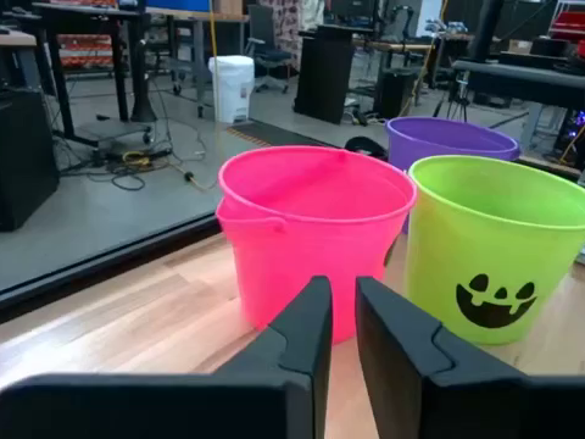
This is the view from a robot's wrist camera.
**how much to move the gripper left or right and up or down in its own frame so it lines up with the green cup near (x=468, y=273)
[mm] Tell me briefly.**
Move the gripper 104 mm right and 75 mm down.

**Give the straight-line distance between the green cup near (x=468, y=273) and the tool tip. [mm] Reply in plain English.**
Straight-line range from the fingertips to the green cup near (x=468, y=273): 202 mm.

